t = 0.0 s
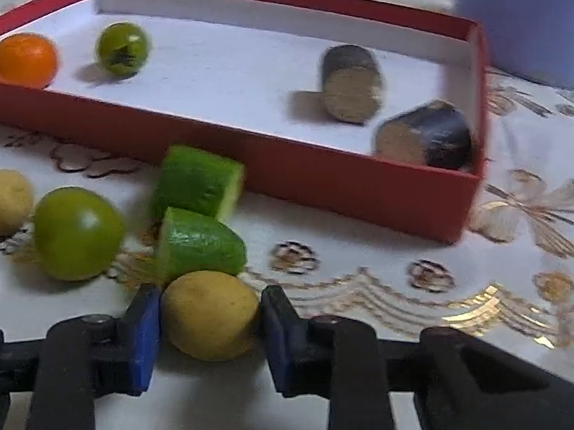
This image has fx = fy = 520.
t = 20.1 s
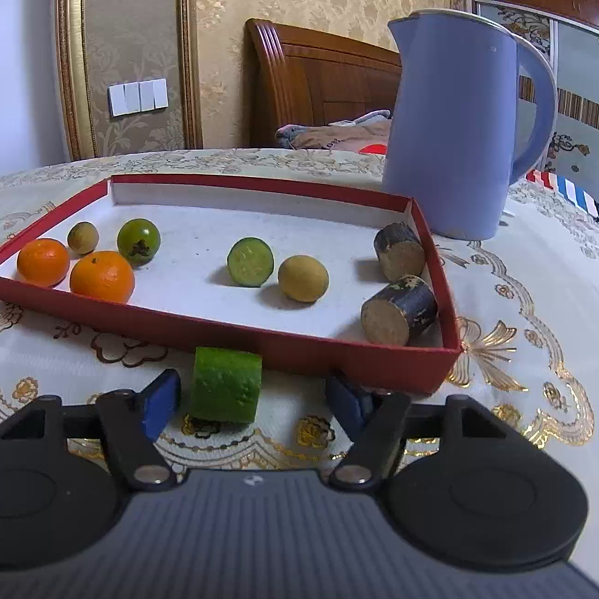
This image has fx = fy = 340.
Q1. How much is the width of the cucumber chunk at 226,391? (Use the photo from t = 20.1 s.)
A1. 28 mm

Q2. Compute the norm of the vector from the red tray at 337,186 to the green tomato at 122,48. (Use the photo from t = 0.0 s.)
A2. 170 mm

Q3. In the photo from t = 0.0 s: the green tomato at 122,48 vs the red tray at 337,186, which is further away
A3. the green tomato

